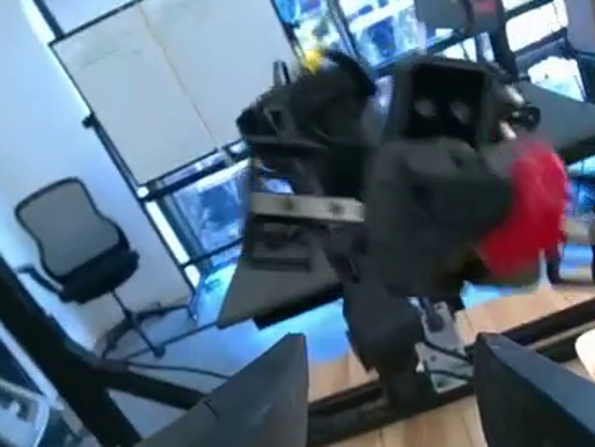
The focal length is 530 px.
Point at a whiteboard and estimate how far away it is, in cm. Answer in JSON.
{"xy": [167, 62], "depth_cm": 295.2}
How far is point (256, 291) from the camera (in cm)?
102.8
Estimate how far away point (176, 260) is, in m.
3.50
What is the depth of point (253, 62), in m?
3.00
